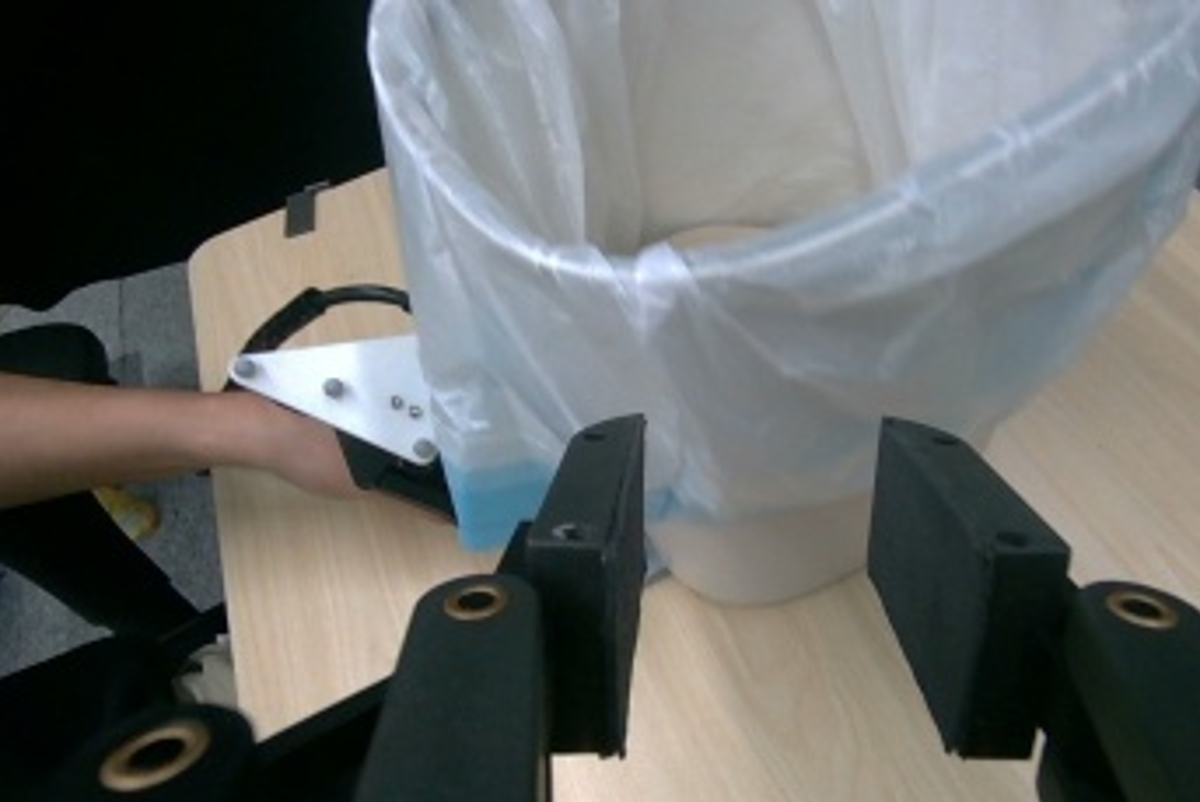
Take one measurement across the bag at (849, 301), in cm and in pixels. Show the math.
Actual size ≈ 18.6 cm
Opposite edges: (414, 301), (1117, 301)
Apparent size = 1117 − 414 = 703 px
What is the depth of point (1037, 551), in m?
0.07
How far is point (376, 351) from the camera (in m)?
0.26
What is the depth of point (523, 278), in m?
0.16
